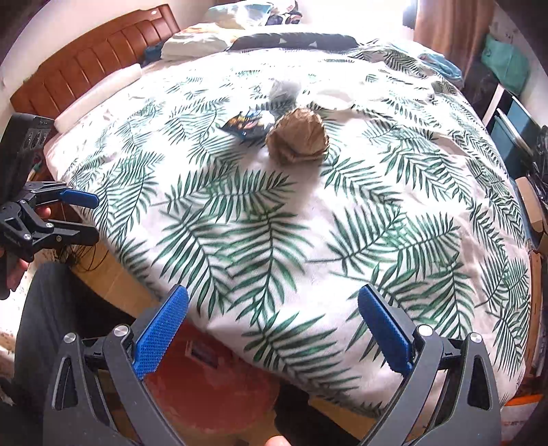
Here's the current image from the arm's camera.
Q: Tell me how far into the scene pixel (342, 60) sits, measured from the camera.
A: approx. 50.8 centimeters
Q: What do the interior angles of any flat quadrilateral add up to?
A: 360 degrees
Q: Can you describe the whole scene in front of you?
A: I'm looking at a bed covered with a white sheet printed with green leaves, with a few small items, including a crumpled brown ball and a dark wrapper, lying on it. My two blue-tipped gripper fingers reach in from the bottom, and a similar black device is held by a hand at the left. A round reddish container sits on the floor beside the bed.
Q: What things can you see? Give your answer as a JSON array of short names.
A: ["bed", "leaf-print sheet", "brown headboard", "crumpled brown ball", "dark wrapper", "small whitish items", "blue-tipped gripper fingers", "black handheld device", "reddish round container"]
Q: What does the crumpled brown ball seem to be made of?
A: Crumpled paper
